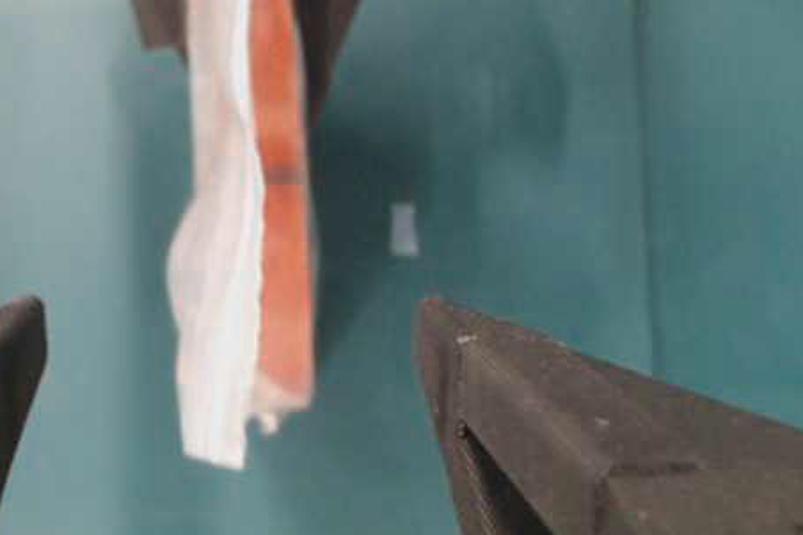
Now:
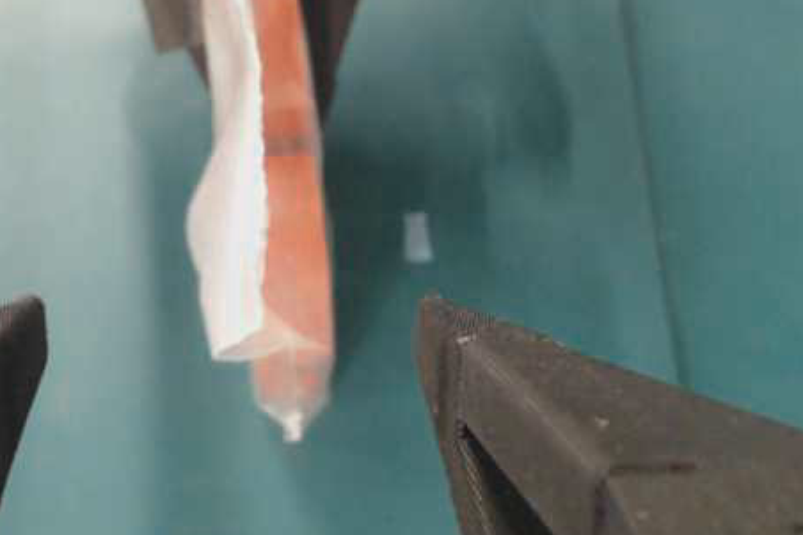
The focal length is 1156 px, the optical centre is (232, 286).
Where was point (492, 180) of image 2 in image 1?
[486, 172]
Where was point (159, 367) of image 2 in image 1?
[140, 355]
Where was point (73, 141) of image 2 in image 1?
[56, 113]
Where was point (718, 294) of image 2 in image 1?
[704, 299]
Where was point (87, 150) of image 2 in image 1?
[71, 124]
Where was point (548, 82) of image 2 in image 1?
[549, 69]
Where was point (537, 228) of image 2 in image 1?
[528, 225]
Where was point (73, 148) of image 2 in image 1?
[56, 121]
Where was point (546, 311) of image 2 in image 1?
[531, 312]
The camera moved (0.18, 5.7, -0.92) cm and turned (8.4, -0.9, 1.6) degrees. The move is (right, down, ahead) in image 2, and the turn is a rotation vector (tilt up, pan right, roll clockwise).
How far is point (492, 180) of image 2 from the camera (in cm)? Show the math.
Same point in image 1: (486, 172)
Lens distortion: small
Without the rotation = (486, 172) rotated by (-8.4, 0.9, -1.6) degrees = (503, 334)
Parallax in y = 334 - 180 = 154 px
Pixels from centre = 334 - 286 = 48 px
Depth = (focal length · move down - pixels from centre · move ahead) / parallax = (1156 · 5.7 - 48 · (-0.92)) / 154 = (6589.2 - (-44.16)) / 154 = 6633.36 / 154 = 43.1 cm
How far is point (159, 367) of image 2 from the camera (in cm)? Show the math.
Same point in image 1: (140, 355)
Lens distortion: small
Without the rotation = (140, 355) rotated by (-8.4, 0.9, -1.6) degrees = (161, 530)
Parallax in y = 530 - 367 = 163 px
Pixels from centre = 530 - 286 = 244 px
Depth = (focal length · move down - pixels from centre · move ahead) / parallax = (1156 · 5.7 - 244 · (-0.92)) / 163 = (6589.2 - (-224.48)) / 163 = 6813.68 / 163 = 41.8 cm
